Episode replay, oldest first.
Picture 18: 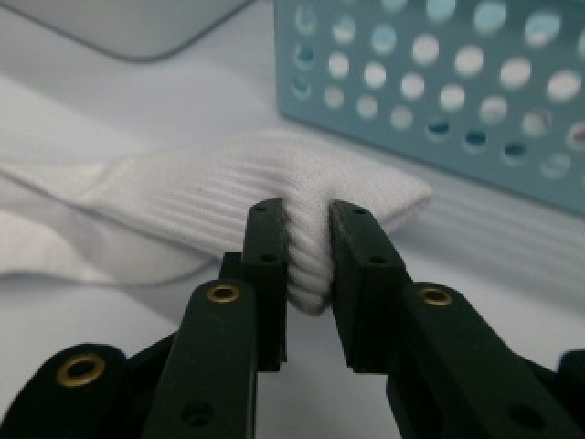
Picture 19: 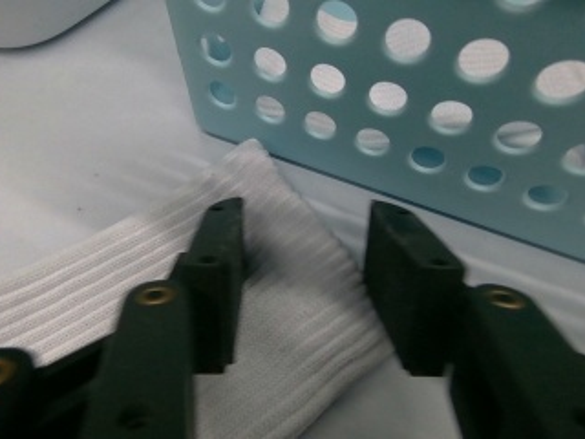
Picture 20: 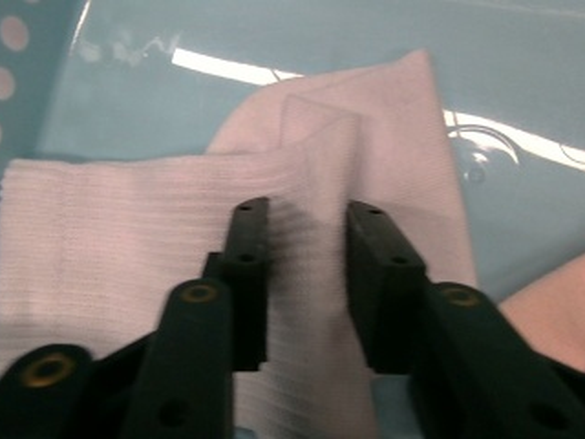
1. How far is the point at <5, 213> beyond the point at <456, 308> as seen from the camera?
It's 4.8 cm farther away.
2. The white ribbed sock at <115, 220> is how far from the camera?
That's 10.4 cm.
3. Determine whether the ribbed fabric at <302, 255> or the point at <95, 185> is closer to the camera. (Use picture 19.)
The ribbed fabric at <302, 255>, I think.
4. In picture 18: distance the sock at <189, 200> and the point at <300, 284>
Straight line: 4.8 cm.
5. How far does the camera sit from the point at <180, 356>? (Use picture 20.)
Roughly 5.6 cm.
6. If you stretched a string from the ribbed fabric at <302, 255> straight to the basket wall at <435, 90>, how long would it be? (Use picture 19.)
I'd say 4.8 cm.
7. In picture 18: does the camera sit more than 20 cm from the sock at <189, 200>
No
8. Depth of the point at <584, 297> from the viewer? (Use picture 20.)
That's 9.2 cm.
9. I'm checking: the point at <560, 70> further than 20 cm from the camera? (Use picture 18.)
No
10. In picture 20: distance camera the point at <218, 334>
That's 6.1 cm.
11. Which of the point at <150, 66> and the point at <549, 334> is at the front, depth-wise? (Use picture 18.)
The point at <549, 334> is nearer the lens.
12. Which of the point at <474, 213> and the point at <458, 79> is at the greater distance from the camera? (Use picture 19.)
Probably the point at <474, 213>.
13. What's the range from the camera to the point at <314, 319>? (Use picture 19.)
Its depth is about 10.3 cm.
